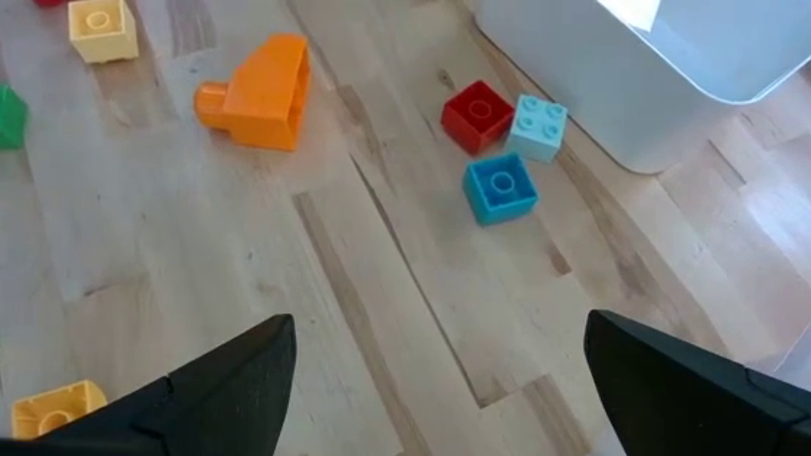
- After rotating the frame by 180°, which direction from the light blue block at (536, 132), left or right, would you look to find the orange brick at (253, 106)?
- Right.
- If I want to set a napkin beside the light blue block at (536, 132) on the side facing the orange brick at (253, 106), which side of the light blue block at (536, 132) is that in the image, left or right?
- Left.
